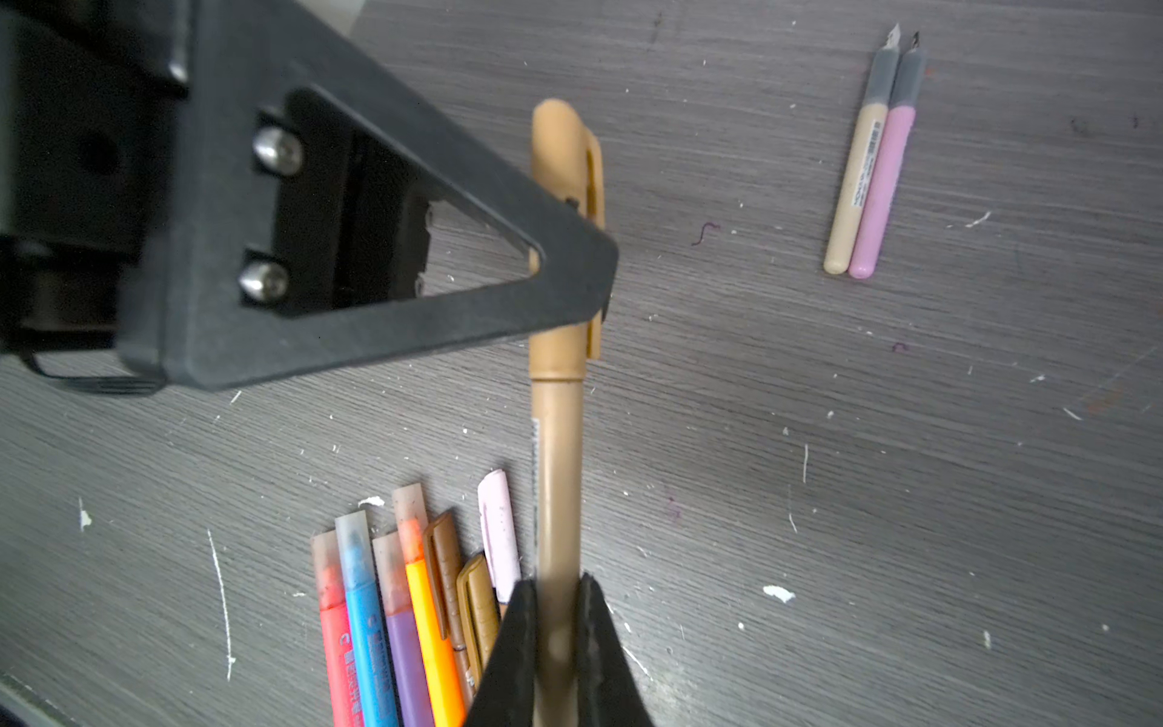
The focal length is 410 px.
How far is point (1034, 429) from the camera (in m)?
0.179
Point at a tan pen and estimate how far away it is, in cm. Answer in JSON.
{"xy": [567, 152], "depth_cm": 8.7}
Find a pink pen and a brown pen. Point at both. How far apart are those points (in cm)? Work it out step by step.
Pink pen: at (902, 107), depth ≈ 19.5 cm
Brown pen: at (442, 543), depth ≈ 20.7 cm
Gap across the image ≈ 30.1 cm
Depth gap = 20.7 - 19.5 = 1.2 cm
Distance = sqrt(gap across the image^2 + depth gap^2) = sqrt(30.1^2 + 1.2^2) = 30.1 cm
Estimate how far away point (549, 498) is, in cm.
8.3
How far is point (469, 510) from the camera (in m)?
0.219
